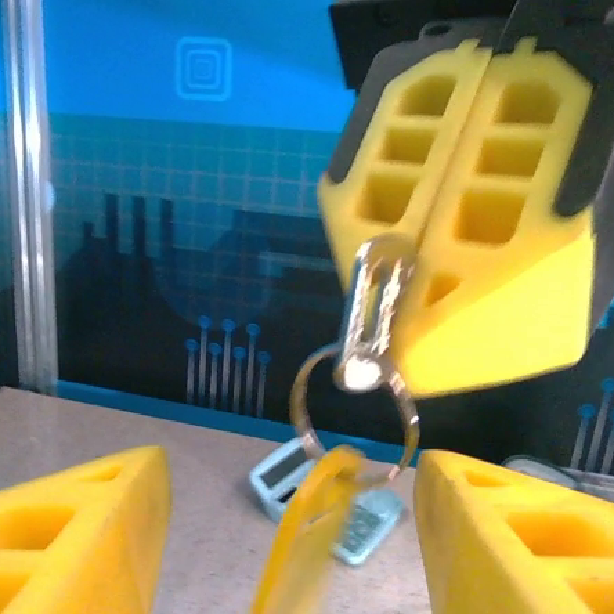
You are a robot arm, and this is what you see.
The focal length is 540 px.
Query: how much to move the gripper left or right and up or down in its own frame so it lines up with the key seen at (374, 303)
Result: 13 millimeters to the right, 32 millimeters up
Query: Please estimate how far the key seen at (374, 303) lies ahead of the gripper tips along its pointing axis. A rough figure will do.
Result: 6 millimeters
